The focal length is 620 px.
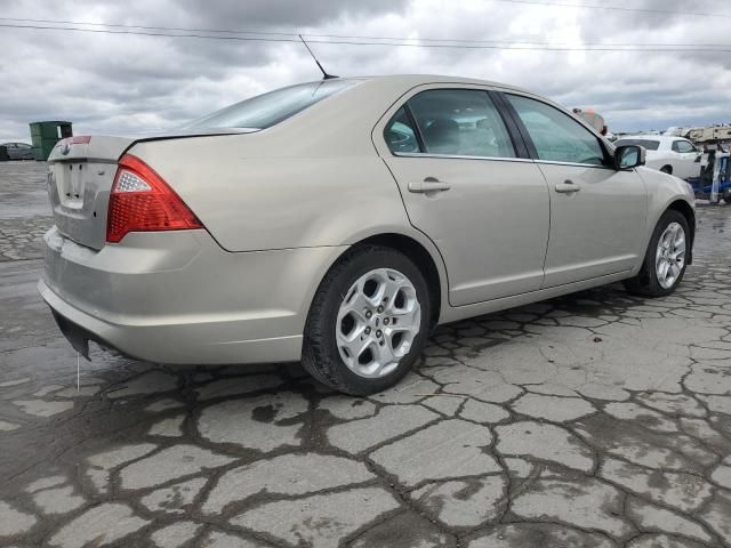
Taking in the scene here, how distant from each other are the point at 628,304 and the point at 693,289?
94 cm

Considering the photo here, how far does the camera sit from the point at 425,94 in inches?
126

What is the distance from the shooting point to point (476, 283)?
10.8 feet

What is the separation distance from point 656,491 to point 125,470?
6.14 feet

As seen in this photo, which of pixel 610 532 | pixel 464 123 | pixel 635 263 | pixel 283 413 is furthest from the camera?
pixel 635 263

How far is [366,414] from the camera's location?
8.93 feet

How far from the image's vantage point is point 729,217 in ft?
37.8

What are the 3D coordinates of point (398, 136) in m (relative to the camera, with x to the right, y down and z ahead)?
(0.16, -0.67, 2.98)

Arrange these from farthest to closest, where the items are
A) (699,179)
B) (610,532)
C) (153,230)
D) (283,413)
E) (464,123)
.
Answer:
(699,179) → (464,123) → (283,413) → (153,230) → (610,532)

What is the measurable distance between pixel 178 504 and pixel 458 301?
173cm

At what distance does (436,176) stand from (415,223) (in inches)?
11.4

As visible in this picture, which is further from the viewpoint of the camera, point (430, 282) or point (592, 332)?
point (592, 332)

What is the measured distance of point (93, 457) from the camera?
2385 mm

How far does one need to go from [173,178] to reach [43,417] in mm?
1330

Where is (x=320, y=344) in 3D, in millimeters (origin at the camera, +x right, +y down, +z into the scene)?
(-195, 303, 2660)

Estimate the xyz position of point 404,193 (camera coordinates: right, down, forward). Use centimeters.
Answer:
(18, -38, 288)

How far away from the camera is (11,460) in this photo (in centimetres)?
238

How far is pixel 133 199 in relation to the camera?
2.31m

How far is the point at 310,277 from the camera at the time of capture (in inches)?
101

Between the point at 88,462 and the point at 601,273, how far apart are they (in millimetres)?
3263

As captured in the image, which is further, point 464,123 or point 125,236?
point 464,123

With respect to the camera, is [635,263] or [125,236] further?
[635,263]

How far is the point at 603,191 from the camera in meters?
4.00
